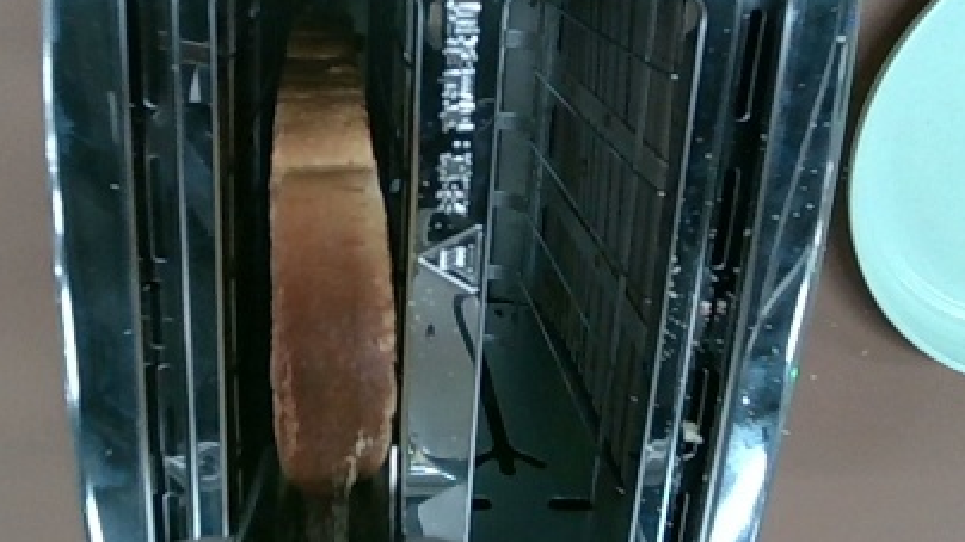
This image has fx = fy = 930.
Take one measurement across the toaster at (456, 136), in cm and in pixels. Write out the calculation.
Physical span ≈ 15.1 cm
Opposite edges: (46, 111), (837, 160)
Span in the image = √((837 - 46)² + (160 - 111)²) = 793 px
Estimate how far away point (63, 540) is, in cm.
41.2
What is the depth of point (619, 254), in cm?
21.2
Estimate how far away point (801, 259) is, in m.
0.186
